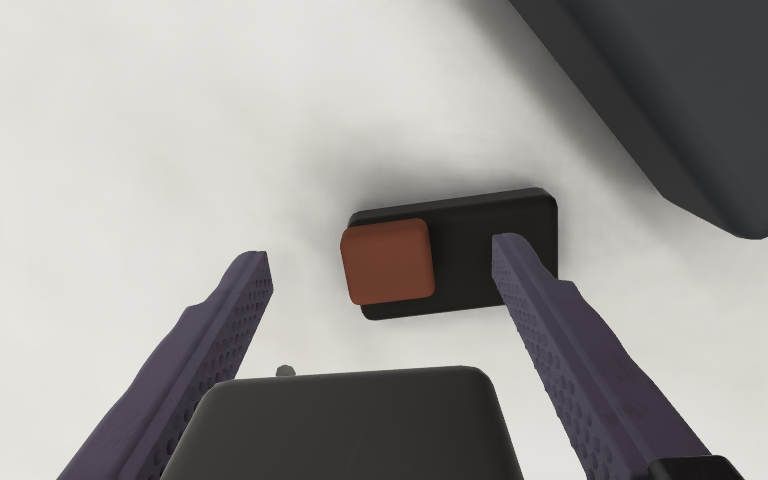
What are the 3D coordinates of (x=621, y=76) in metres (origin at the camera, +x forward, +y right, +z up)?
(0.138, 0.071, 0.049)

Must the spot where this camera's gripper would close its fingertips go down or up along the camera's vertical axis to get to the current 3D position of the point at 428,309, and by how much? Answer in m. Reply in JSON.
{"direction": "down", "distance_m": 0.023}

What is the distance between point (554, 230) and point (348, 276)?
0.088 metres

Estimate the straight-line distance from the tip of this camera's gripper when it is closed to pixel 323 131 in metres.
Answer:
0.067

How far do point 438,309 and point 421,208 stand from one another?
46 mm

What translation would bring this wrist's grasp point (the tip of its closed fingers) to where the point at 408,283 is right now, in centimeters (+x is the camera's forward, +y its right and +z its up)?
(1.2, 1.1, -0.9)

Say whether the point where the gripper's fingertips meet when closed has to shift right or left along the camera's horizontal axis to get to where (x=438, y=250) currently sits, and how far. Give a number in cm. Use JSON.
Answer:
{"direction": "right", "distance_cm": 2.4}

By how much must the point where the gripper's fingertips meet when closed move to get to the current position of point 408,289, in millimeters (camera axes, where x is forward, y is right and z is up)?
(13, 11, -11)

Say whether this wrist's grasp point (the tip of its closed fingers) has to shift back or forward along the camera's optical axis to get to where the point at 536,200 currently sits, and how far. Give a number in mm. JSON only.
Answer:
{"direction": "forward", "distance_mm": 20}

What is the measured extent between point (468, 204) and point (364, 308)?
0.214 feet

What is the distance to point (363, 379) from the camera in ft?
0.158

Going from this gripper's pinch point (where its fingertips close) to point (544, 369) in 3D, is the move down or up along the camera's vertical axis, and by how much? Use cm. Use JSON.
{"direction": "down", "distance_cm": 2.3}

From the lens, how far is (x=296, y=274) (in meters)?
0.224

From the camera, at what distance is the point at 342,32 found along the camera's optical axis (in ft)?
0.602

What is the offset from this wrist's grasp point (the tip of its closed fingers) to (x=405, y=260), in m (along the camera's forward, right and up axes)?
(0.008, 0.010, 0.001)

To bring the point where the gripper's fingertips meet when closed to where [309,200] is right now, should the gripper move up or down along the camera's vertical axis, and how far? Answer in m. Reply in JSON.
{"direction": "up", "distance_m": 0.026}

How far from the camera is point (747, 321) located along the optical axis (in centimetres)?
23.1

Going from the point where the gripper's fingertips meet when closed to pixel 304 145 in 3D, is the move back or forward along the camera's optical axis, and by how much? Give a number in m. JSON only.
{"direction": "forward", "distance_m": 0.032}

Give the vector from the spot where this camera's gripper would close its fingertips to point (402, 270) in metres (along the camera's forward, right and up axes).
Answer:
(0.010, 0.008, -0.003)

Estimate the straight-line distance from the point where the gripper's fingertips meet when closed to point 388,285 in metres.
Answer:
0.016
